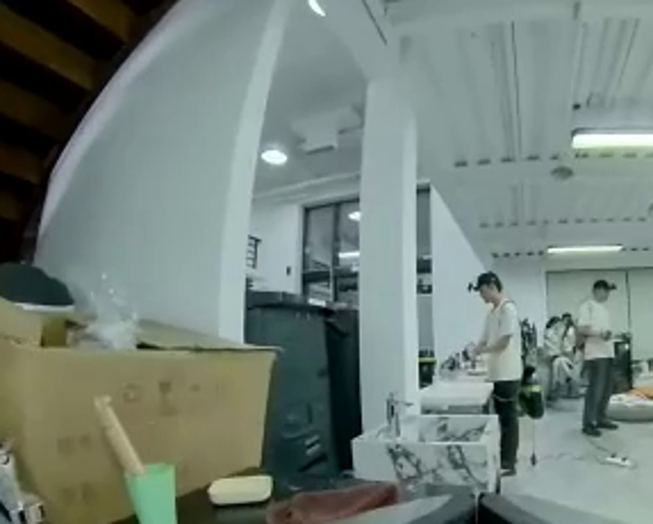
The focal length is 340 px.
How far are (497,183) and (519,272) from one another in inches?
93.62

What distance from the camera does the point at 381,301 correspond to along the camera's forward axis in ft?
5.535

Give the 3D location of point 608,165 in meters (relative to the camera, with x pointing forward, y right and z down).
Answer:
(2.490, 2.491, -1.040)

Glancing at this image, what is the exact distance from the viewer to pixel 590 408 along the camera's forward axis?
8.547 ft

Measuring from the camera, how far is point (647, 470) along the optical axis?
152.9 cm

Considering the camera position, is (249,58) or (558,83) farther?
(558,83)

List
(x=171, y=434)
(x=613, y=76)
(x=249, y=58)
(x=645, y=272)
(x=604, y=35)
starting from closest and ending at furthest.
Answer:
(x=171, y=434) < (x=249, y=58) < (x=604, y=35) < (x=613, y=76) < (x=645, y=272)

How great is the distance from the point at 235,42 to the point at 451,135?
208.0 centimetres

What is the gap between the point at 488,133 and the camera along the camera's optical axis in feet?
8.936

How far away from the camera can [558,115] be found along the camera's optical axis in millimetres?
2234

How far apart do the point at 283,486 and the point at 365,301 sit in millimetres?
1183

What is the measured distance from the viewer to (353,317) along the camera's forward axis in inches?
75.30

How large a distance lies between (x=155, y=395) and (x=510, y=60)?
246.2 centimetres

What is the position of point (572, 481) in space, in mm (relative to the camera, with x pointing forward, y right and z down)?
(1747, 1670, 1616)

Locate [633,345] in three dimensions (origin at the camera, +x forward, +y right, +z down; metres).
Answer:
(3.618, 4.417, 1.137)

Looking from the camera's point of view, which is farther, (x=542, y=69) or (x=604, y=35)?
(x=542, y=69)

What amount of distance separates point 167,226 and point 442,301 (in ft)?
18.498

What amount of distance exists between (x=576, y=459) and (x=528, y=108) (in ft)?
9.932

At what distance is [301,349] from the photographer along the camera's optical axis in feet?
4.851

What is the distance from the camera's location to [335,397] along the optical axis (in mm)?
1730

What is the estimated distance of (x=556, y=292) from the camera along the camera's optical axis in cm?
455.2

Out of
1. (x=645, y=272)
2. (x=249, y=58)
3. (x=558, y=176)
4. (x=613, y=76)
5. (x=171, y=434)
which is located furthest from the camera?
(x=645, y=272)

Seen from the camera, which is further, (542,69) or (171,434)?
(542,69)
